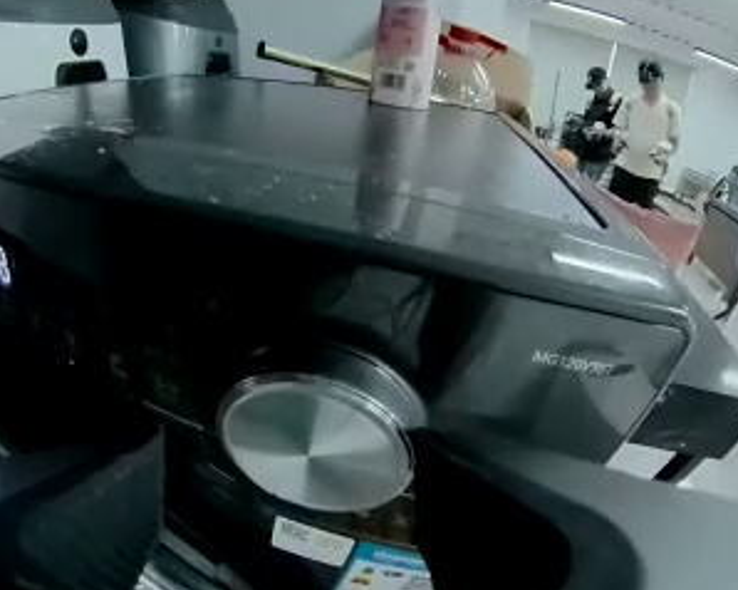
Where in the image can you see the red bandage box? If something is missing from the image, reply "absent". absent
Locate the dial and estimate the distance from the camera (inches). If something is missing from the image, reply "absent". (323, 430), 4.1 inches
